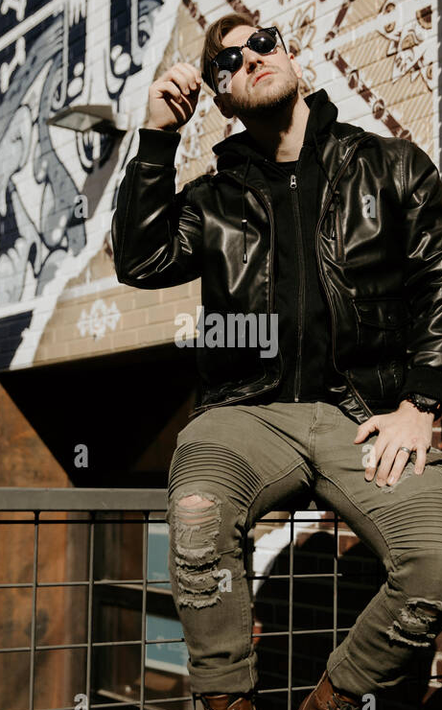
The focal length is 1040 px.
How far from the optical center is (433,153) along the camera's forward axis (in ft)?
10.8

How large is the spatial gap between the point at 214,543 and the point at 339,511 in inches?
14.2

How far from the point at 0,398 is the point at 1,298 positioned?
570mm

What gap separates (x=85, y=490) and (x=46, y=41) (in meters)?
3.82

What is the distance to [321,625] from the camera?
11.9 ft

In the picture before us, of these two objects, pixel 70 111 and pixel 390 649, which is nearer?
pixel 390 649

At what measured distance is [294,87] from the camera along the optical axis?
8.88ft

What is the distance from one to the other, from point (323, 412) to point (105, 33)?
10.7 ft

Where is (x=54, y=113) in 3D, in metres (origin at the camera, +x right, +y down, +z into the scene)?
(-0.87, -1.25, 5.46)

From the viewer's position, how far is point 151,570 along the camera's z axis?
525 cm

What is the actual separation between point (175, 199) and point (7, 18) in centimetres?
387

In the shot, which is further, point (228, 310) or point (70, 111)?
point (70, 111)

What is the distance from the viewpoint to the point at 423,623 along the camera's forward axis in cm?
225

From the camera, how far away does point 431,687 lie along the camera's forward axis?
317 centimetres

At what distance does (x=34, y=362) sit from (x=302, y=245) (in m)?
3.17

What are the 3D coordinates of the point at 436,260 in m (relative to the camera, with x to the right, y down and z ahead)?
(0.53, -0.23, 2.54)

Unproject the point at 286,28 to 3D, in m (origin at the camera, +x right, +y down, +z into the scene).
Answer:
(0.25, -1.25, 4.02)

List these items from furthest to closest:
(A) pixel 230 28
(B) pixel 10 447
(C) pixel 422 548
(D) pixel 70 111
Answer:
1. (B) pixel 10 447
2. (D) pixel 70 111
3. (A) pixel 230 28
4. (C) pixel 422 548

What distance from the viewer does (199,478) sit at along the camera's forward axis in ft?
7.65

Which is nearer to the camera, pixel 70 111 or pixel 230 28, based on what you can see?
pixel 230 28

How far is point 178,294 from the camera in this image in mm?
4394

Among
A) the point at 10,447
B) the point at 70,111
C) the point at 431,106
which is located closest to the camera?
the point at 431,106

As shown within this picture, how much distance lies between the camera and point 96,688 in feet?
18.8
